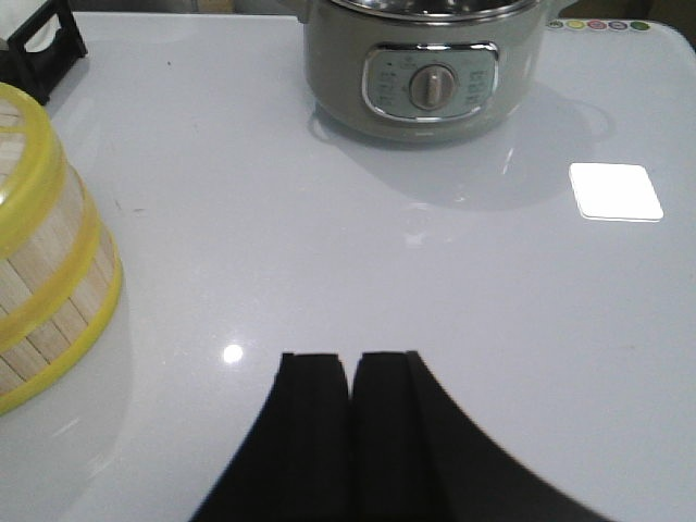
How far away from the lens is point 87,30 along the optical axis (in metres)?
0.744

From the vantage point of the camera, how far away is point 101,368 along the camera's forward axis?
15.40 inches

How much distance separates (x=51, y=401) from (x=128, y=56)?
0.484m

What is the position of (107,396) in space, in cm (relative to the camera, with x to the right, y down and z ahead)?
(-16.5, 10.3, 37.7)

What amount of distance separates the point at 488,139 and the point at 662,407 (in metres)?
0.308

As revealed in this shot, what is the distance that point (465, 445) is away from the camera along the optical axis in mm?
82

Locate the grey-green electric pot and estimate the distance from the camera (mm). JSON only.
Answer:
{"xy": [430, 65], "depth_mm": 466}

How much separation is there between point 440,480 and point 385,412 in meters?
0.024

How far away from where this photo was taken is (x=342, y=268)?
0.451 meters

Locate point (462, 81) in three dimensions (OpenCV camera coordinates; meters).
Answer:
(0.105, -0.149, 0.479)

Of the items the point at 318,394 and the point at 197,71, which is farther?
the point at 197,71

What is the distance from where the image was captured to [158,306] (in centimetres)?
42.7

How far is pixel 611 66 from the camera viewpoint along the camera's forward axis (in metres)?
0.662

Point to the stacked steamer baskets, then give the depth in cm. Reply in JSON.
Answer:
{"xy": [44, 273], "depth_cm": 34.6}

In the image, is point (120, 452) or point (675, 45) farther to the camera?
point (675, 45)

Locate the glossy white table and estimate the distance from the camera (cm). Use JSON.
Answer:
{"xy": [327, 250], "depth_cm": 46.5}

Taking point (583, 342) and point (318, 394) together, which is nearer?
point (318, 394)

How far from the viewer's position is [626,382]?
0.378 metres

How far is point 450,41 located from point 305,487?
17.60 inches

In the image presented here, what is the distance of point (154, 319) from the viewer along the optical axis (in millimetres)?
419
